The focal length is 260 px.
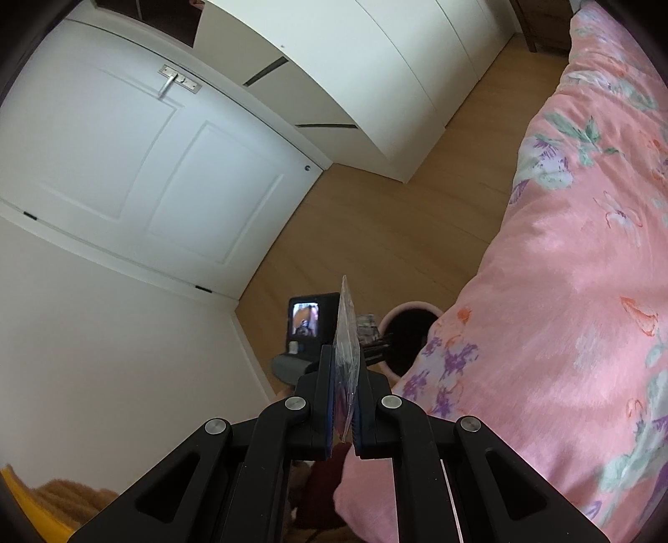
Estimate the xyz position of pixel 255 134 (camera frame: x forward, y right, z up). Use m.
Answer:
(0.998, -0.381, 0.710)

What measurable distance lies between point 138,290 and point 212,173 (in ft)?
2.106

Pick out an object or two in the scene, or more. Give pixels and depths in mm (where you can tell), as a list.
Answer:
- thin clear plastic wrapper (346,317)
- bin (411,307): 514 mm
- newspaper (368,328)
- white door (125,166)
- pink floral duvet (563,272)

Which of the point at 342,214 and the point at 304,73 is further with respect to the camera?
the point at 342,214

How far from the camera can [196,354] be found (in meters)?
0.915

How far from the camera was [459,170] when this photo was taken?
77.7cm

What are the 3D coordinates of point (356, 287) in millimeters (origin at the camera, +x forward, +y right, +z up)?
(917, 66, 0)

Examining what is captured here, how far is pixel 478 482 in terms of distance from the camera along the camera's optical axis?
0.041 metres

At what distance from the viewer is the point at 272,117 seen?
975 mm

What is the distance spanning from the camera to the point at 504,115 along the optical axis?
693mm

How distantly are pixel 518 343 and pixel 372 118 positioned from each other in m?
0.825

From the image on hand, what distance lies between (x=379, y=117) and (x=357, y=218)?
16.74 inches

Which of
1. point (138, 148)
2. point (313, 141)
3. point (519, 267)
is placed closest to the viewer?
point (519, 267)

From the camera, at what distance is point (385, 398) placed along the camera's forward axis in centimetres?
7.7

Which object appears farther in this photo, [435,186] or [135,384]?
[435,186]

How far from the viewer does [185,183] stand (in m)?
0.940

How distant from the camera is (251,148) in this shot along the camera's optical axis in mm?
1027

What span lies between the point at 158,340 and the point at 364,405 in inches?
41.10
